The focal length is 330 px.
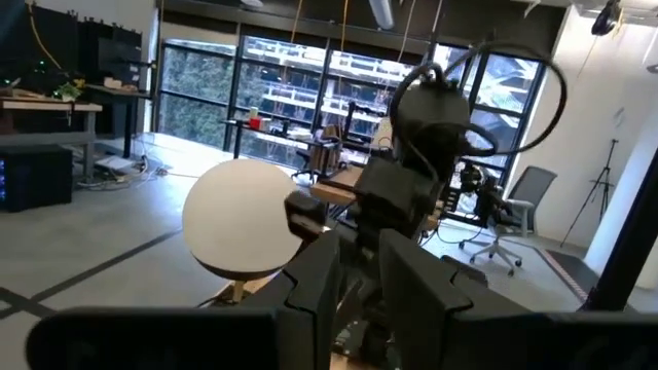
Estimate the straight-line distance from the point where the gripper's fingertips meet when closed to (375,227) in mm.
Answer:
192

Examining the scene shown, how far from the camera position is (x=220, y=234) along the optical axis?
1.600ft

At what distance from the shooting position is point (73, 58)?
3.37 metres

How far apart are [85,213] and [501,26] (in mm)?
5285

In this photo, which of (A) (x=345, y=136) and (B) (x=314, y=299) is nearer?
(B) (x=314, y=299)

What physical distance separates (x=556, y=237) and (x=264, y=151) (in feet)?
14.74

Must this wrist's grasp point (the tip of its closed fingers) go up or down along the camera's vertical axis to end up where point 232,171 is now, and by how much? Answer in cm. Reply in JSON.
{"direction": "up", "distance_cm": 4.5}

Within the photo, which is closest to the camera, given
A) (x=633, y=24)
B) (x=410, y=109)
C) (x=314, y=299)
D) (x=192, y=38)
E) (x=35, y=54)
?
(x=314, y=299)

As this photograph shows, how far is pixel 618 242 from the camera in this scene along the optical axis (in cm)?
56.9

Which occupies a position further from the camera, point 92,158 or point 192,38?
point 192,38

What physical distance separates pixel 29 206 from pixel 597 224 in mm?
6457

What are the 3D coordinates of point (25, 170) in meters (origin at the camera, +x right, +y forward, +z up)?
(-2.384, 2.566, 0.140)

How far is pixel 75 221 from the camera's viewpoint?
2644mm

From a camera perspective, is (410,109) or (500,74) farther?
(500,74)

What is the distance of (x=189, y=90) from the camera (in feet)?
17.18

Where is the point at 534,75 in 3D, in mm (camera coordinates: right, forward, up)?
(2805, 4556, 1556)

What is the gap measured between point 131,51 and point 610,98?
232.62 inches

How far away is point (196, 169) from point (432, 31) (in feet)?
12.20

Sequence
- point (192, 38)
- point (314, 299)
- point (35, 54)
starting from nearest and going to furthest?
point (314, 299) < point (35, 54) < point (192, 38)

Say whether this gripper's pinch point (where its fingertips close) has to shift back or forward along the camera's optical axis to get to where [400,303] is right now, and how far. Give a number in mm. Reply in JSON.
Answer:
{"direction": "back", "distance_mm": 28}

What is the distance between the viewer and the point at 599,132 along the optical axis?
435.0cm

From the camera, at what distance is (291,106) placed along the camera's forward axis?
504.0 cm

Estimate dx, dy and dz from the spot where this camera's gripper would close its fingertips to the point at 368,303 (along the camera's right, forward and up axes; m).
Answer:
(0.021, 0.165, -0.076)

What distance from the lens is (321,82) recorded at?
4.90m

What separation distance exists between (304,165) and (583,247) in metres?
4.18

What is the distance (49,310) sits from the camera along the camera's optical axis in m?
1.74

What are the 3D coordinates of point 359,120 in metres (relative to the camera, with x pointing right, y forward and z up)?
(0.345, 4.083, 0.825)
